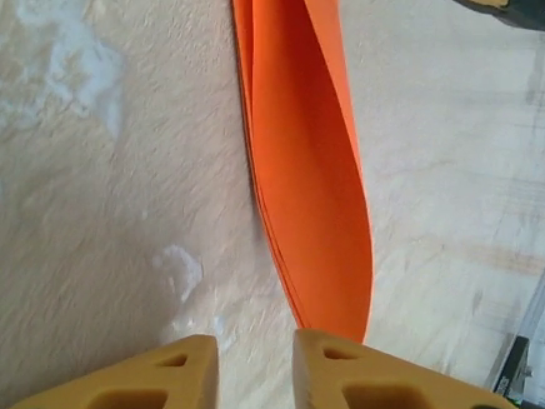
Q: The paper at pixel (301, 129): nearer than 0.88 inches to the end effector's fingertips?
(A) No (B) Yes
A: A
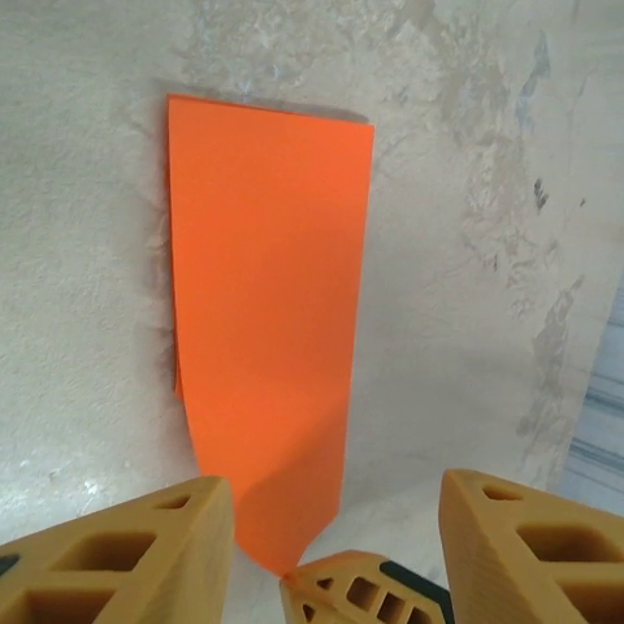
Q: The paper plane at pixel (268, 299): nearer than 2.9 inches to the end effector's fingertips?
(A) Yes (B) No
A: B
